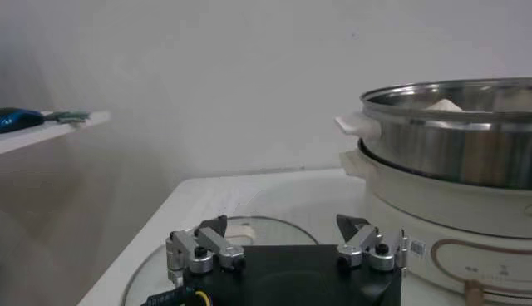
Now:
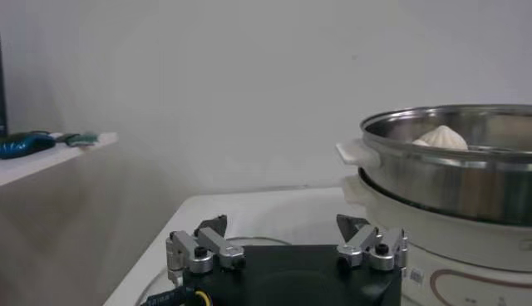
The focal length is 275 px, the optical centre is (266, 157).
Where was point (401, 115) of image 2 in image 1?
[402, 90]
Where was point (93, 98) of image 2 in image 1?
[85, 78]
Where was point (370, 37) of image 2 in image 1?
[369, 14]
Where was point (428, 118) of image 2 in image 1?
[430, 94]
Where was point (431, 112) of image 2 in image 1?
[433, 88]
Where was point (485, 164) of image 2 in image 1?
[490, 125]
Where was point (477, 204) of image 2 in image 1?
[481, 168]
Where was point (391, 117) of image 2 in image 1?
[391, 93]
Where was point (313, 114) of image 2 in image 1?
[311, 94]
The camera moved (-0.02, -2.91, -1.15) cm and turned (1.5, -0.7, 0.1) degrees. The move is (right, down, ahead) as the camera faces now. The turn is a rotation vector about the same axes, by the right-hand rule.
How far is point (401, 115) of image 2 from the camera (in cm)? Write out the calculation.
In image 1: (402, 90)
Lens distortion: small
With the camera's turn undone = (402, 90) rotated by (-1.5, 0.7, -0.1) degrees = (405, 97)
Shift in y = 97 - 115 = -18 px
Pixels from centre = 97 - 157 = -60 px
Depth = (focal length * move down - pixels from centre * move ahead) / shift = (275 * (-2.91) - (-60) * (-1.15)) / (-18) = (-800.25 - 69) / (-18) = -869.25 / (-18) = 48.3 cm
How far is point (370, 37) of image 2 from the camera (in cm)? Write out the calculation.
In image 1: (369, 14)
Lens distortion: small
With the camera's turn undone = (369, 14) rotated by (-1.5, 0.7, -0.1) degrees = (371, 22)
Shift in y = 22 - 37 = -15 px
Pixels from centre = 22 - 157 = -135 px
Depth = (focal length * move down - pixels from centre * move ahead) / shift = (275 * (-2.91) - (-135) * (-1.15)) / (-15) = (-800.25 - 155.25) / (-15) = -955.5 / (-15) = 63.7 cm
